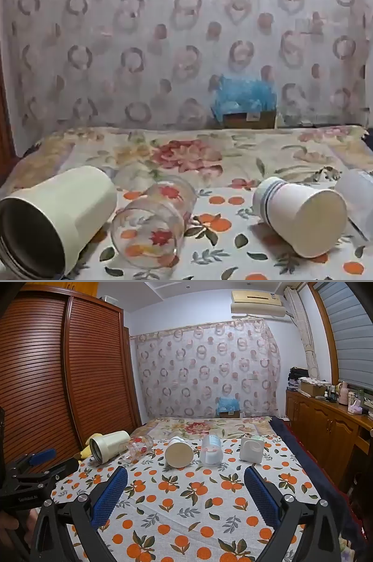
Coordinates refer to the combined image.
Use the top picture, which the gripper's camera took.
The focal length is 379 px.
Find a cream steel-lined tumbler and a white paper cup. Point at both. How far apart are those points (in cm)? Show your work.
Cream steel-lined tumbler: pixel (50, 221), depth ≈ 28.4 cm
White paper cup: pixel (303, 215), depth ≈ 34.2 cm
Difference in the image plane ≈ 21.5 cm
Depth difference = 34.2 - 28.4 = 5.8 cm
Total distance = √(difference in the image plane² + depth difference²) = √(21.5² + 5.8²) = 22.3 cm
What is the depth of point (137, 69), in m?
2.134
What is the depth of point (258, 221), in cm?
43.1
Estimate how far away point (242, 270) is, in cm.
34.8
